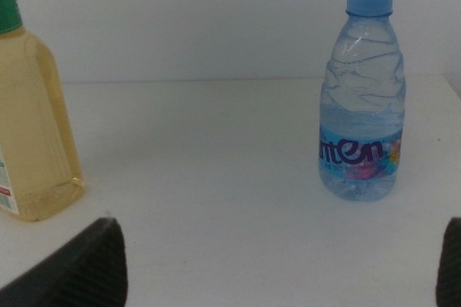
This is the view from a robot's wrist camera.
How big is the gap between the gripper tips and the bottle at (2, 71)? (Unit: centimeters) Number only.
29.5

